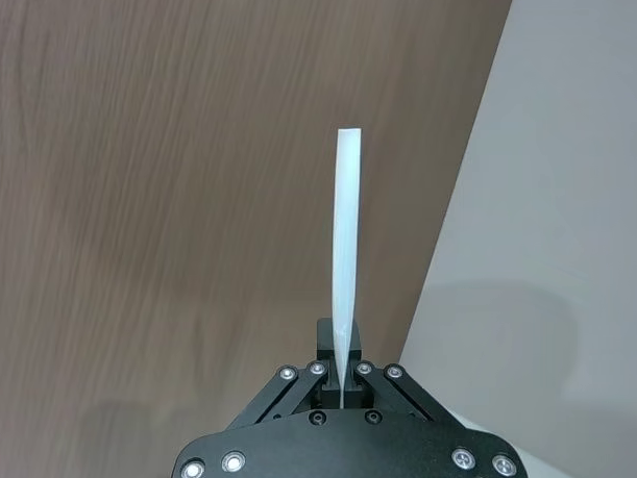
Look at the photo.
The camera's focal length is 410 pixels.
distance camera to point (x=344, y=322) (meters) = 0.162
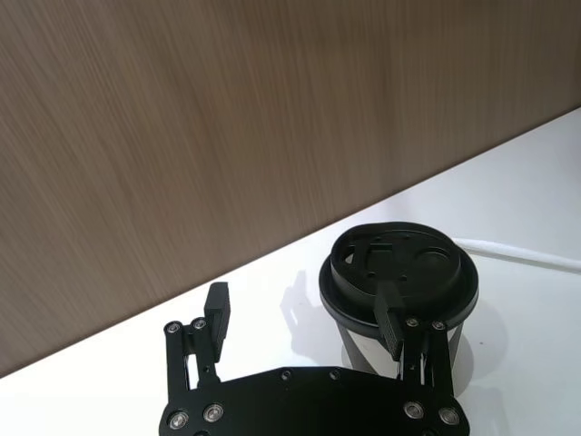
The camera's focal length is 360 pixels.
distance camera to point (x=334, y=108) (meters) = 0.389
